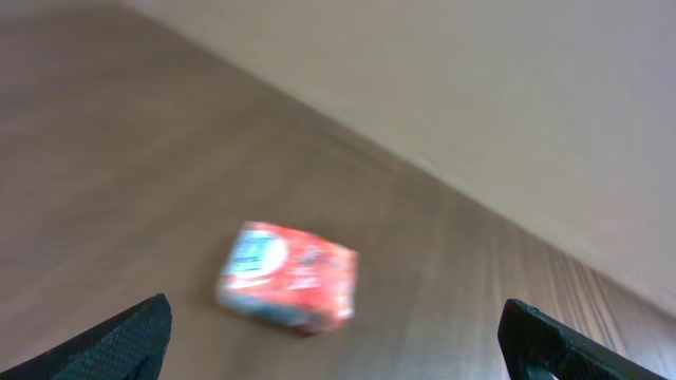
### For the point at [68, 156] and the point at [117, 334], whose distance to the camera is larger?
I'd go with the point at [68, 156].

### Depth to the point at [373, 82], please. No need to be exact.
The point at [373, 82] sits about 40 cm away.

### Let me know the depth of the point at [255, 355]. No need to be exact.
Its depth is about 20 cm.

